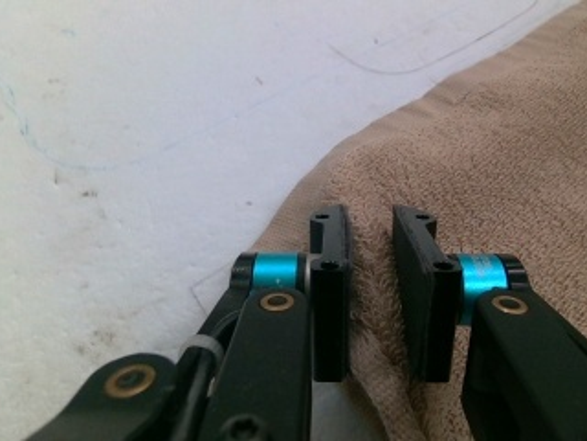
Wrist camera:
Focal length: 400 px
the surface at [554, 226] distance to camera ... 4.8 in.
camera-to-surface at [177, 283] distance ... 5.1 in.
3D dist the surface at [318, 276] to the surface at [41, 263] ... 4.0 in.
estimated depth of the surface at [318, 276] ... 3.1 in.
